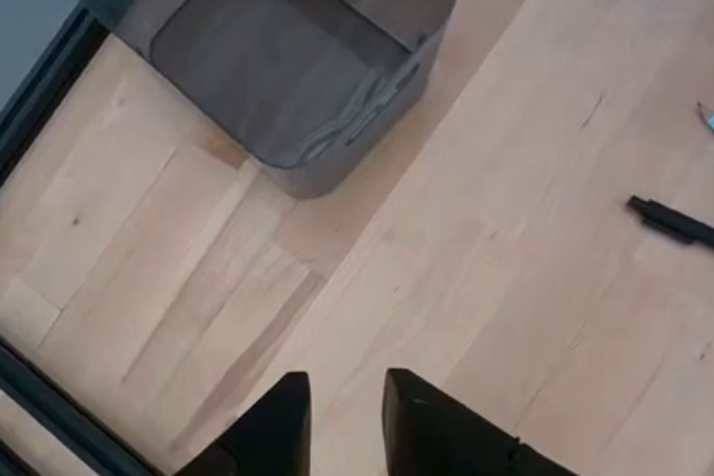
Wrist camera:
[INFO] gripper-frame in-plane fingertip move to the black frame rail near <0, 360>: left by 20.1 centimeters, then down by 10.9 centimeters
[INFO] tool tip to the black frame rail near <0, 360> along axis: 24.5 centimeters
